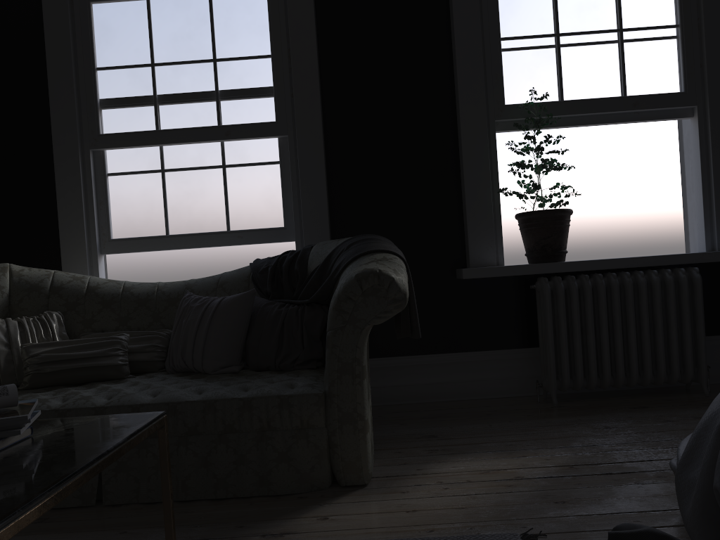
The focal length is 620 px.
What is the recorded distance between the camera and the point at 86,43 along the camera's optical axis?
426cm

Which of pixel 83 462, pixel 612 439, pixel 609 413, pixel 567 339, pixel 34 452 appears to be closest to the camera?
pixel 83 462

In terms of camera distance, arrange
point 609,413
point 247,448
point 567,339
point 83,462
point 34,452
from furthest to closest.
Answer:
point 567,339 > point 609,413 > point 247,448 > point 34,452 > point 83,462

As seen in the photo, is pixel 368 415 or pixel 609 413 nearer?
pixel 368 415

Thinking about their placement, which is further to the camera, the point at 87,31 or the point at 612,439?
the point at 87,31

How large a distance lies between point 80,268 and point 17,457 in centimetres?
312

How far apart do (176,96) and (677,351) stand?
3.71m

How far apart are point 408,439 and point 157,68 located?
2.99 m

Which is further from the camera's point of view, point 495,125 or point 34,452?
point 495,125

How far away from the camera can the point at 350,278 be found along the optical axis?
2721 mm

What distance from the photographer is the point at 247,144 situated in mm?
4334

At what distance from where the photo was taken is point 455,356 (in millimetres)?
4357

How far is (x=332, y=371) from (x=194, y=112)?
244cm

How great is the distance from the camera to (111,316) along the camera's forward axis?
3678mm

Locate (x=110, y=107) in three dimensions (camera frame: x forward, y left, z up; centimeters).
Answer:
(429, 172, 120)

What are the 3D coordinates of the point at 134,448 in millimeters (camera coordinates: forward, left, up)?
(2738, 990, -731)

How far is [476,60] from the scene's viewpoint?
4193 millimetres

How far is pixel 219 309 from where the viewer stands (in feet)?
11.0

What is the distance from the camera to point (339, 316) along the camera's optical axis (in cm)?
270

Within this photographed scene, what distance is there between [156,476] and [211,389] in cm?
43

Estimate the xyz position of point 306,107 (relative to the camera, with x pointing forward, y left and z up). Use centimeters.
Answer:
(421, 36, 118)

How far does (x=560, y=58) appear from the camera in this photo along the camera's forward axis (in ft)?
13.9

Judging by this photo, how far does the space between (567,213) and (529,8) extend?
56.8 inches
